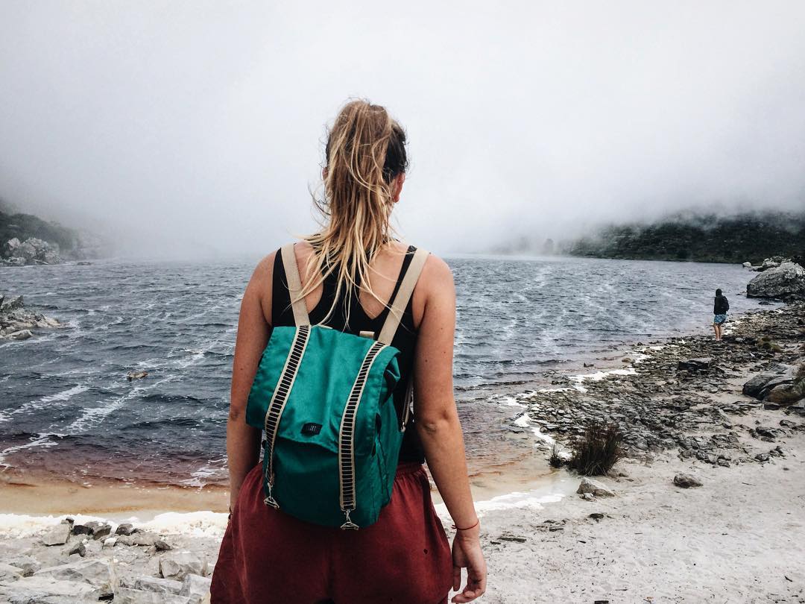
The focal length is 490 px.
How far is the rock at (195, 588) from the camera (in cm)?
437.1
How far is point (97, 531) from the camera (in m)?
6.71
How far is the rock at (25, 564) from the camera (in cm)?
505.5
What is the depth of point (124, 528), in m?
6.77
